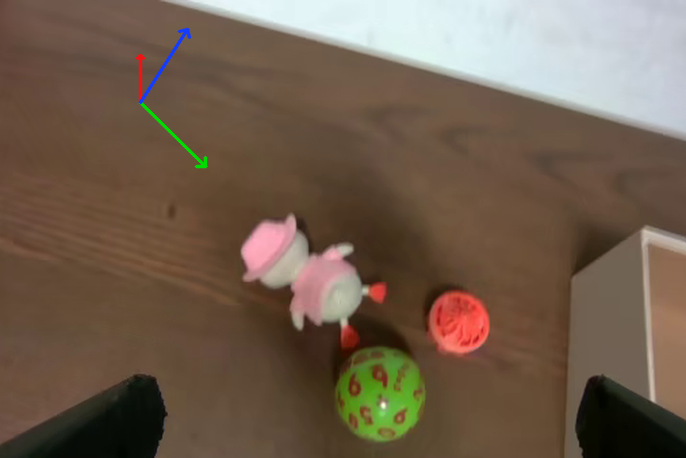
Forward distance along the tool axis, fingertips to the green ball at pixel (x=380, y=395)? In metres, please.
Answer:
about 0.151 m
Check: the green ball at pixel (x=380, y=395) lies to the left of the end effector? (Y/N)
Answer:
N
